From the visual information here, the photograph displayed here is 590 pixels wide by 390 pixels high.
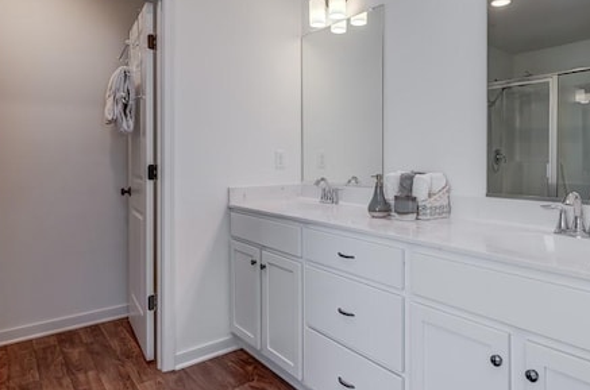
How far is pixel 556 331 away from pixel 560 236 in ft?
1.58

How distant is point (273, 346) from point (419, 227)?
3.35ft

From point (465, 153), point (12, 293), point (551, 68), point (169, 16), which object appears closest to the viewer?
point (551, 68)

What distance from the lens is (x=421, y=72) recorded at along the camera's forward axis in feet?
6.46

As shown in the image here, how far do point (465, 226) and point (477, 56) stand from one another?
2.41ft

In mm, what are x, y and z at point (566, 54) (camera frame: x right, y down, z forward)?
(1025, -529, 1470)

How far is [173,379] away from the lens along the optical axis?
2.29 metres

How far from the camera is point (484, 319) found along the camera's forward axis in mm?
1228

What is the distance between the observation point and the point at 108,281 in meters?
3.14

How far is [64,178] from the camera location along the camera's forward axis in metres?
2.95

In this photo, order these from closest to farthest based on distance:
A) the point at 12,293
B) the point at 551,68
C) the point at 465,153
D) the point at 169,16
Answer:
the point at 551,68
the point at 465,153
the point at 169,16
the point at 12,293

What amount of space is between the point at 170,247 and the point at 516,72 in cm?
189

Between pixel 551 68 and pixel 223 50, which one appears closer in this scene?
pixel 551 68

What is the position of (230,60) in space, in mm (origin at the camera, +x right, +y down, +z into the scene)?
(-374, -793, 2459)

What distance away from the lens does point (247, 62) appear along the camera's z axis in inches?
99.4

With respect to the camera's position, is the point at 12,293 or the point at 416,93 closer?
the point at 416,93

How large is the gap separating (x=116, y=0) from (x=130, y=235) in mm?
1648

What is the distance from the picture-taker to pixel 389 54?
2.14 m

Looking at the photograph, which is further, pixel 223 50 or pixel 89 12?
pixel 89 12

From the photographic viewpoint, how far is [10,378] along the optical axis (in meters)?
2.38

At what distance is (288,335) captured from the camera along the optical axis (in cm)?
207

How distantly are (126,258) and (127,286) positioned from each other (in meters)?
0.20

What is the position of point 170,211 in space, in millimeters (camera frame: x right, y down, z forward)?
(-652, 79, 2337)
